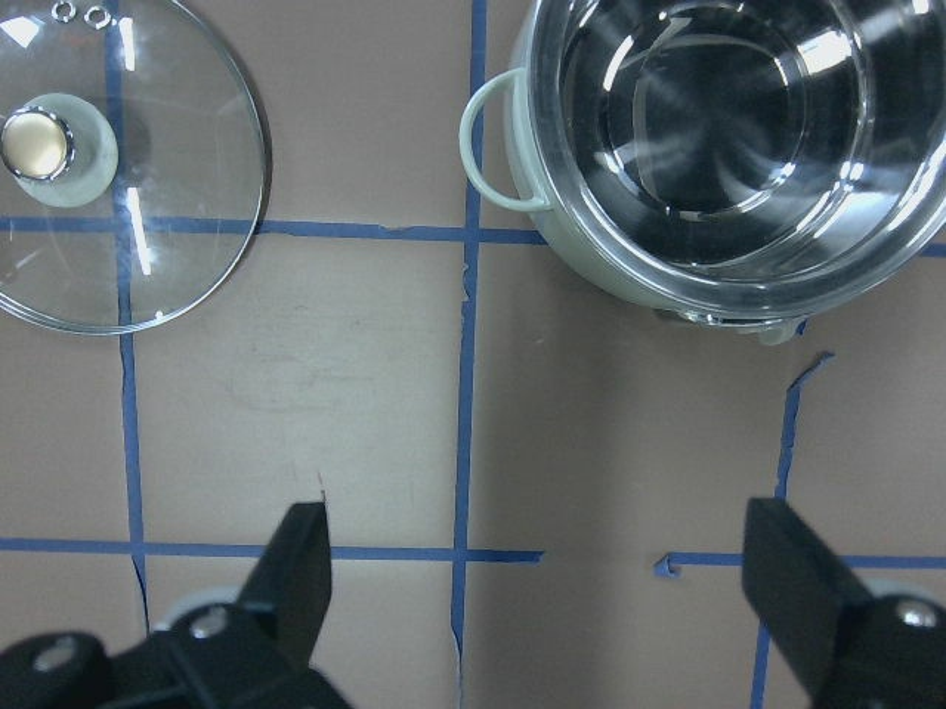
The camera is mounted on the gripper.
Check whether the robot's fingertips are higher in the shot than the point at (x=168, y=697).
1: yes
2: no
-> 1: yes
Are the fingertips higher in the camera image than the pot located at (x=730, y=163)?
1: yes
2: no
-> 2: no
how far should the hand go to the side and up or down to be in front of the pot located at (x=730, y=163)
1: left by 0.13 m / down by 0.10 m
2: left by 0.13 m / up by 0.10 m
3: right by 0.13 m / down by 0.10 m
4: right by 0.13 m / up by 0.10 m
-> 4: right by 0.13 m / up by 0.10 m
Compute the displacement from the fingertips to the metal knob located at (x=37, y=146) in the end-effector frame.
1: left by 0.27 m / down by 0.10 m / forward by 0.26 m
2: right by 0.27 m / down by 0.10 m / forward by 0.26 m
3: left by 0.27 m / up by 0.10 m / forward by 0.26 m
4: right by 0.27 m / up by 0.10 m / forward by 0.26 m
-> 3: left by 0.27 m / up by 0.10 m / forward by 0.26 m
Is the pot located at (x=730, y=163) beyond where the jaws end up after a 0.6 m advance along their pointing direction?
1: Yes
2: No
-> 2: No
